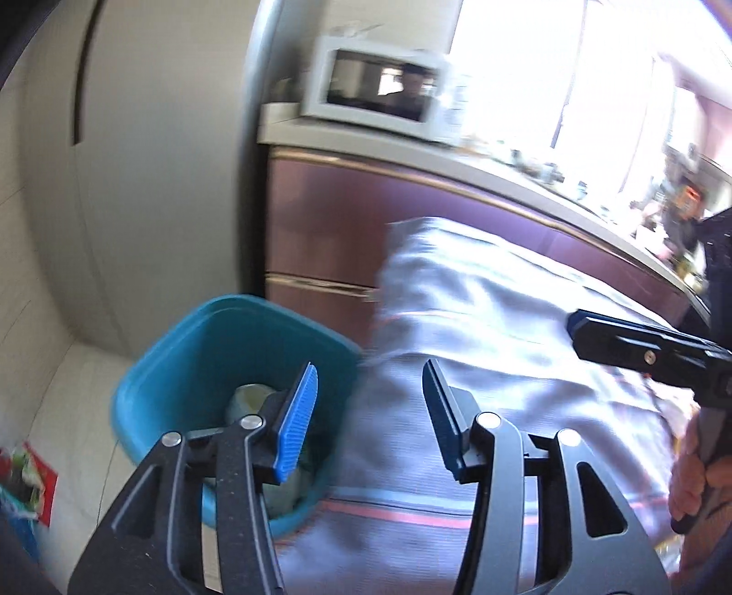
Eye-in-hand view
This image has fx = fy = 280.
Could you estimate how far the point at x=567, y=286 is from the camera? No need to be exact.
about 35 cm

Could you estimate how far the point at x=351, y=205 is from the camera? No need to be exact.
about 58 cm

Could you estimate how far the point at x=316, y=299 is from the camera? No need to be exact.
about 73 cm

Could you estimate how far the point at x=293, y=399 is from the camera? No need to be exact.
about 9 cm

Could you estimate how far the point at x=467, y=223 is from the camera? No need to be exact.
about 61 cm

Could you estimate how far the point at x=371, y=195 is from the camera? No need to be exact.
about 57 cm

